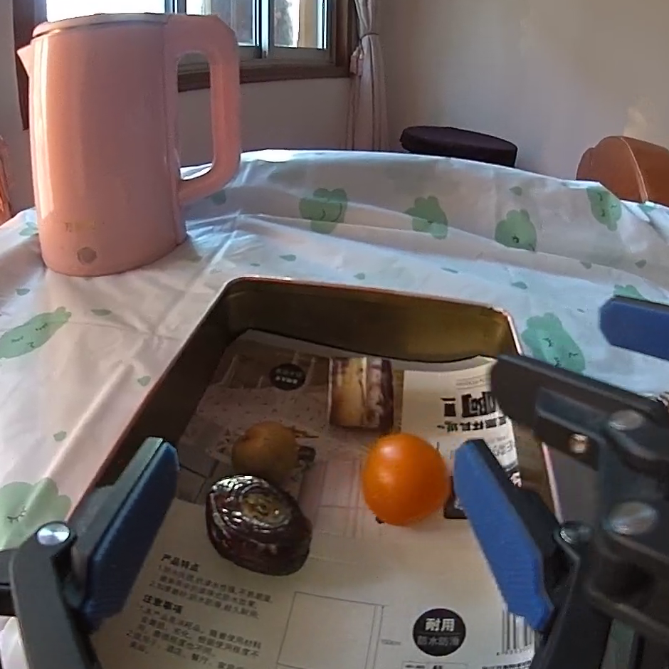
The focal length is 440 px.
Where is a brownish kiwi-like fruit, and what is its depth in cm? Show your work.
Position in the image: (266, 450)
Endpoints: (235, 440), (299, 458)
Apparent size = sqrt((299 - 235)**2 + (458 - 440)**2) = 66 px
True size ~ 2.7 cm
Depth = focal length * true size / apparent size = 440 * 2.7 / 66 = 18.0 cm
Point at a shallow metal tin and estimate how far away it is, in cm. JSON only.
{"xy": [369, 300], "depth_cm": 22.3}
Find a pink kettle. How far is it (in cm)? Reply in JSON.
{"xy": [127, 144], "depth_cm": 29.6}
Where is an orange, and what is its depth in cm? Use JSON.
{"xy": [406, 478], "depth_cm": 14.6}
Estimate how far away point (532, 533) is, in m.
0.07
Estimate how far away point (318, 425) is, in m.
0.20
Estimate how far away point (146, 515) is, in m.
0.09
